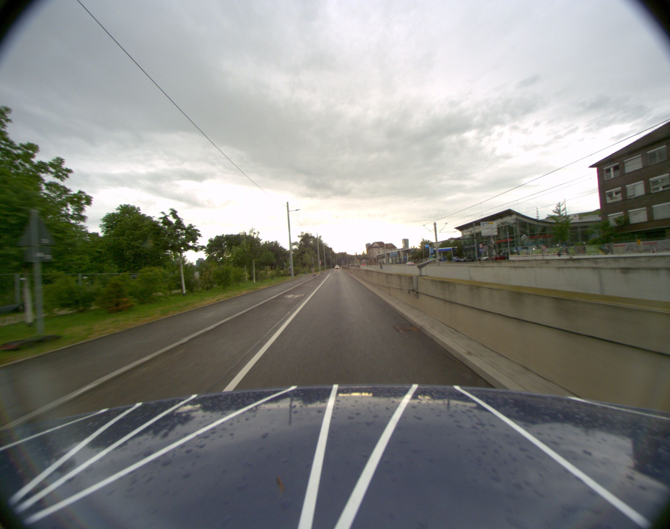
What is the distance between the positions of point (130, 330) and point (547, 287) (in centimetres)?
1888

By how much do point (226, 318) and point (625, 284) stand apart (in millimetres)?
15609

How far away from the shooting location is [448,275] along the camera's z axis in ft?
82.4

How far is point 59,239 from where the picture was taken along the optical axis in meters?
6.81

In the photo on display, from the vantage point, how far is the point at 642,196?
111ft

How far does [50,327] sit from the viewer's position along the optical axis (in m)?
7.60

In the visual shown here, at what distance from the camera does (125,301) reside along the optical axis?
929 cm

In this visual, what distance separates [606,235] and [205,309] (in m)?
54.4

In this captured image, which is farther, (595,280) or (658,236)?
(658,236)

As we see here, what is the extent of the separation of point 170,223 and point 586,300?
22.7 meters

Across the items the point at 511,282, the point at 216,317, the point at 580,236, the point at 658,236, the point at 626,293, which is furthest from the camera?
the point at 580,236

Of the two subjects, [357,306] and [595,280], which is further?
[595,280]

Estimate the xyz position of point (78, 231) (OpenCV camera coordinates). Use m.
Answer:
(-7.85, -1.10, 7.18)

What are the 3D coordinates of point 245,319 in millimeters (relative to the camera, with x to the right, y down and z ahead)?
(-3002, 1735, 7752)

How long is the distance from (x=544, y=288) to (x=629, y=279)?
13.1ft

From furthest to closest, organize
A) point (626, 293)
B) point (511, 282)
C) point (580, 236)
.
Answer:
1. point (580, 236)
2. point (511, 282)
3. point (626, 293)

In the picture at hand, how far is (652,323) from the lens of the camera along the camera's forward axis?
28.9ft

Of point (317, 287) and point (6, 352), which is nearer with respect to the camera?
point (6, 352)

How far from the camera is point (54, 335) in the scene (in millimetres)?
6492

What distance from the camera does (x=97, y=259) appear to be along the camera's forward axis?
7750 mm

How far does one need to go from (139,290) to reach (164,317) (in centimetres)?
335

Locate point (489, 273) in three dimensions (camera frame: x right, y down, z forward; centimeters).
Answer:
(1183, 52, 1810)

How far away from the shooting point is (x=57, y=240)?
21.3 ft
